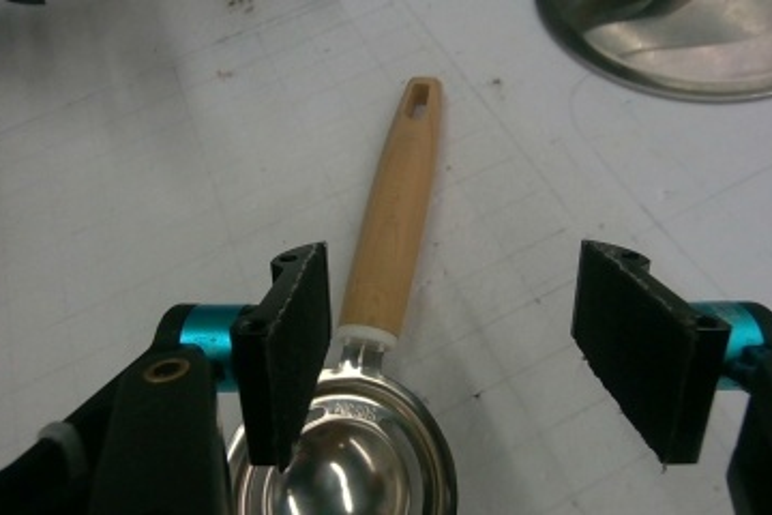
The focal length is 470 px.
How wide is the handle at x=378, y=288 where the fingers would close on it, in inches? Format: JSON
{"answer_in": 1}
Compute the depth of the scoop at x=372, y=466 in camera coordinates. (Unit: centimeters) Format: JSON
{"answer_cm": 14}
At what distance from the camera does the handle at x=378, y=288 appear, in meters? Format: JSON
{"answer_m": 0.15}
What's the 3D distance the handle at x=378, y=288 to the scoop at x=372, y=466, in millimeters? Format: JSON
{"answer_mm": 54}
